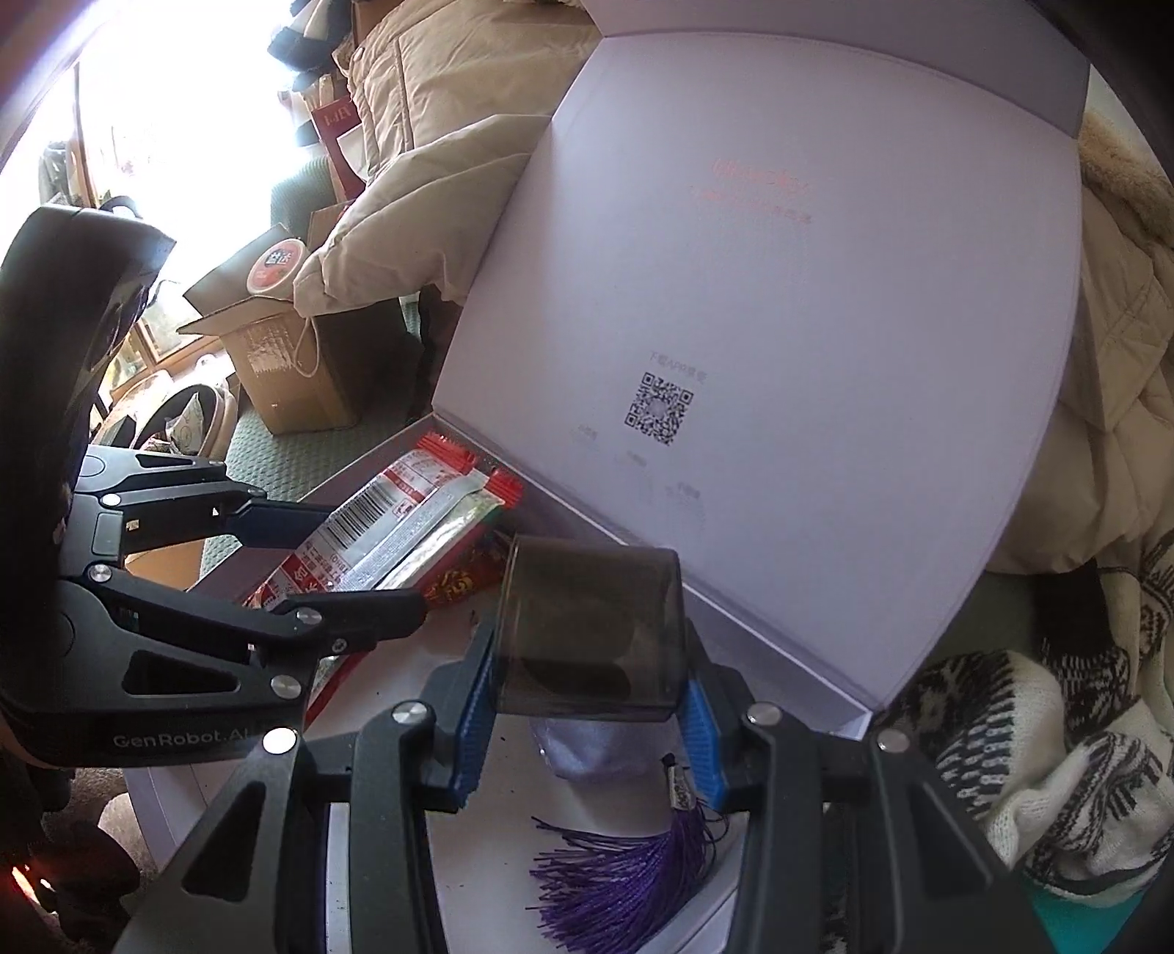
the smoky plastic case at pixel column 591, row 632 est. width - 0.044 meters
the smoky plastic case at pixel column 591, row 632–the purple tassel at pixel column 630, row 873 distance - 0.105 meters
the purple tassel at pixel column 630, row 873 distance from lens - 0.121 meters
